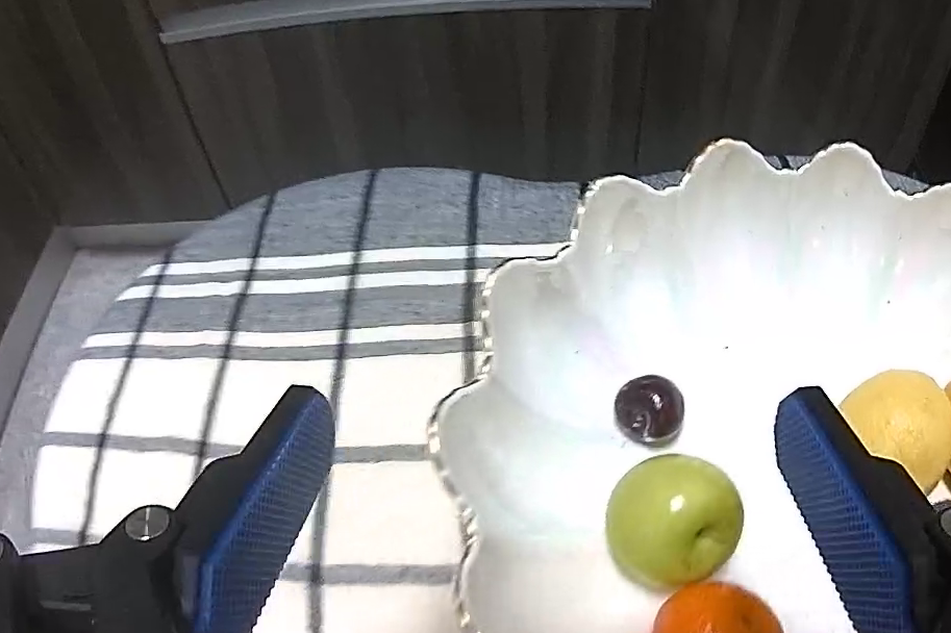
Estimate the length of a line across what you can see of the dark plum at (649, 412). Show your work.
Physical size ~ 2.8 cm
Edges: (614, 412), (683, 412)
Size in the image = 683 - 614 = 69 px
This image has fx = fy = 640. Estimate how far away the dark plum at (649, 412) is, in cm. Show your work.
Depth = focal length * physical size / size in the image = 640 * 2.8 / 69 = 26.0 cm
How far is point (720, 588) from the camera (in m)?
0.183
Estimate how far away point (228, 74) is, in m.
0.710
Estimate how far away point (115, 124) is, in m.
0.741
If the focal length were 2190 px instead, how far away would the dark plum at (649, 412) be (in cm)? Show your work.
Depth = focal length * physical size / size in the image = 2190 * 2.8 / 69 = 88.9 cm
